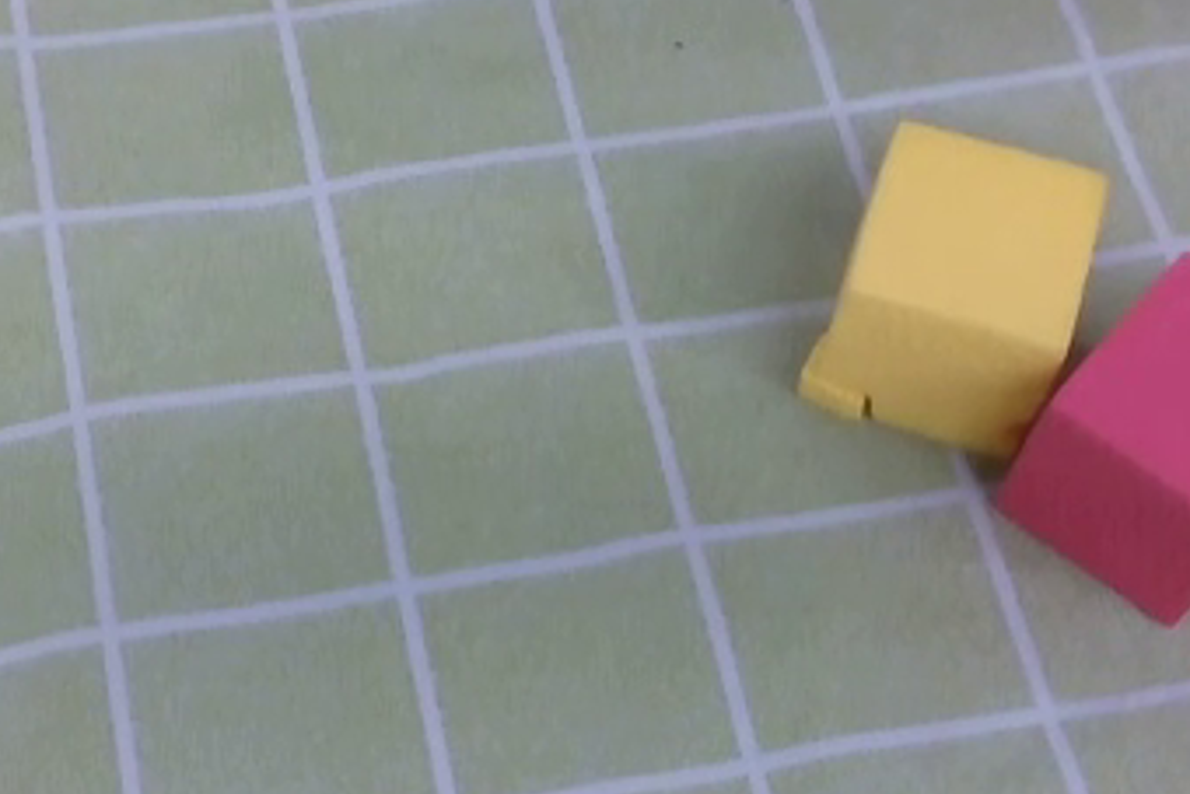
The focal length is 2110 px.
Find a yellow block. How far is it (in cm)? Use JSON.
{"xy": [957, 295], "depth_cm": 33.5}
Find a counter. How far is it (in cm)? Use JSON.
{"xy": [1, 533], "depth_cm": 35.7}
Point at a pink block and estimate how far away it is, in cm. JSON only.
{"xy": [1181, 428], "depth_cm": 32.4}
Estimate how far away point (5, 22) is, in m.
0.407
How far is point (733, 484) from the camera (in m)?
0.360
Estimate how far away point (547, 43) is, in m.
0.404
